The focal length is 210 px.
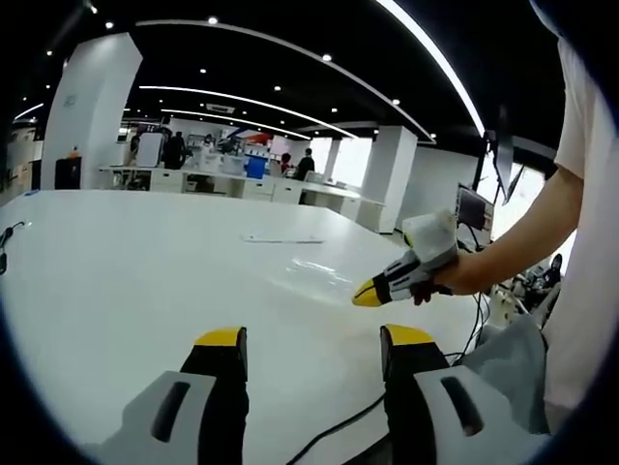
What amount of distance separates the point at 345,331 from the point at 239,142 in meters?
5.983

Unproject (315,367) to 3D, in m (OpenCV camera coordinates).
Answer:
(0.002, 0.186, 0.237)

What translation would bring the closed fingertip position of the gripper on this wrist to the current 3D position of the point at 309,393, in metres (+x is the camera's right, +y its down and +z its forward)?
(-0.002, 0.147, 0.069)

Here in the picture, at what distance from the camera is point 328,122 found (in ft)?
17.143

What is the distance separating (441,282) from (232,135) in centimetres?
619.8

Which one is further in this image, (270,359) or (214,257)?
(214,257)

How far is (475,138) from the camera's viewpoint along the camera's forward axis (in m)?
2.978

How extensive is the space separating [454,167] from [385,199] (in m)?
1.930

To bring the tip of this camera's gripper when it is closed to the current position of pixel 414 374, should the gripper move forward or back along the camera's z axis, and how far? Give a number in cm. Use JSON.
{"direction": "back", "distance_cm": 6.5}

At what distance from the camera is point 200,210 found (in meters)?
0.745

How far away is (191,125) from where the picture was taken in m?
4.854

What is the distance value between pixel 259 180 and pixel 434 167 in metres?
4.152

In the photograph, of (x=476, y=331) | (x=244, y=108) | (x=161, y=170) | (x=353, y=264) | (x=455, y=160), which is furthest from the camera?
(x=244, y=108)

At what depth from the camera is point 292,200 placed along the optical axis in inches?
107.63

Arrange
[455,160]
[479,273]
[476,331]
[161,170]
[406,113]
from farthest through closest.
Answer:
[455,160] > [406,113] > [161,170] > [476,331] > [479,273]

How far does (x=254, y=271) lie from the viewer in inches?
17.43

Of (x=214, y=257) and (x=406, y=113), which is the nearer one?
(x=214, y=257)

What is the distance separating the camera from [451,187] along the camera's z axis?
3868 mm

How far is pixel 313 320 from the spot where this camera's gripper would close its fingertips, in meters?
0.238

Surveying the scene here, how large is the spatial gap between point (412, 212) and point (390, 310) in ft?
16.219

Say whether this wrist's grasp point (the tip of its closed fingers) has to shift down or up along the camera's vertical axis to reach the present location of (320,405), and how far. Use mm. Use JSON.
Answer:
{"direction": "down", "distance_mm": 155}

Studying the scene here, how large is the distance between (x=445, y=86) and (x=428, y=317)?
3.260 meters

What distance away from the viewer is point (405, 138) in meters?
3.975

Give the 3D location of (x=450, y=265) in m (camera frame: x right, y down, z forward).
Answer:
(0.195, 0.048, 0.243)

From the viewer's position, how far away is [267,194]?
8.335ft

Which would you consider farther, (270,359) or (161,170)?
(161,170)

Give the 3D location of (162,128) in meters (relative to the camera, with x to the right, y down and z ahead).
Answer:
(-3.110, -2.118, 2.908)
